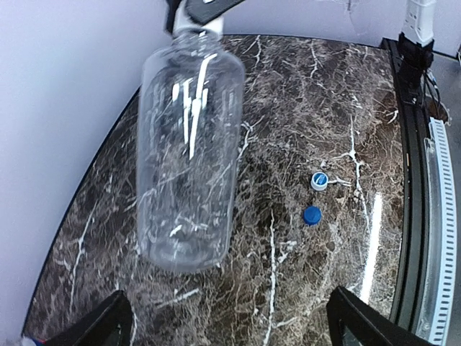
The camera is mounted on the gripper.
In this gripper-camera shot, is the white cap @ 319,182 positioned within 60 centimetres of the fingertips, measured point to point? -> yes
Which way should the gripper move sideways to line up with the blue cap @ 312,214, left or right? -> right
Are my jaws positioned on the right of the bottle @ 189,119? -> yes
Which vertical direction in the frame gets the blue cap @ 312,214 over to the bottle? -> up
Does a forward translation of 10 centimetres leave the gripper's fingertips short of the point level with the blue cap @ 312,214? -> yes
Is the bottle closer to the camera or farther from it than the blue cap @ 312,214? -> closer
